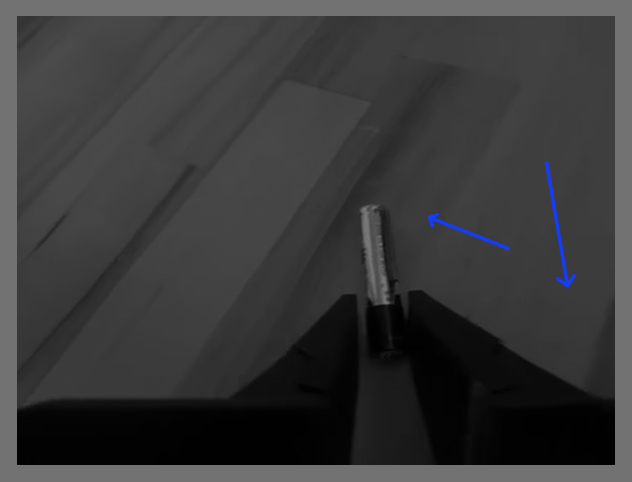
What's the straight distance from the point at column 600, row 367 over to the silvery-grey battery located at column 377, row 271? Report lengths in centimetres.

6.0 centimeters

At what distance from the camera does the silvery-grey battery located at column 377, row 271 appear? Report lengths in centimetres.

11.5 centimeters

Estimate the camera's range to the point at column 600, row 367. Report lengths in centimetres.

9.3 centimeters

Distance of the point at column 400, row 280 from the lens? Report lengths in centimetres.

11.7 centimeters

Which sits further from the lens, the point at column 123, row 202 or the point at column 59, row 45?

The point at column 59, row 45

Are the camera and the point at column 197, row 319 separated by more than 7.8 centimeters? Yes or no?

Yes

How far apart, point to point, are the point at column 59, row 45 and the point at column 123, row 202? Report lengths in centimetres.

13.4 centimeters

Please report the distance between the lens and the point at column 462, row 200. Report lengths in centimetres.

12.3 centimeters

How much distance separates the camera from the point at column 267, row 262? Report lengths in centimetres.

13.3 centimeters

